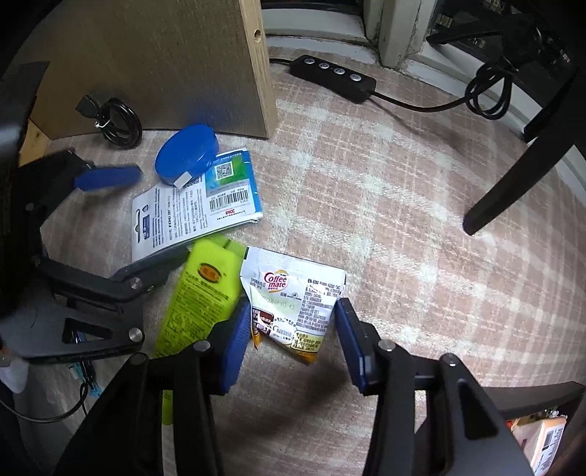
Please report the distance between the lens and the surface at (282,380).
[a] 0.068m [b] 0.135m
[b]
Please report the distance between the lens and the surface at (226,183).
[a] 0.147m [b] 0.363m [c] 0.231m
[a]
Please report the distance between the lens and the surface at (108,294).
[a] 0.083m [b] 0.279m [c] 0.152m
[a]
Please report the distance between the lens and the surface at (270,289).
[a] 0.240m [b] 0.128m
[b]
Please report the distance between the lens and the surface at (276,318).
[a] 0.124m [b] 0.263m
[a]
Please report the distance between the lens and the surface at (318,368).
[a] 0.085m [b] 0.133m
[b]
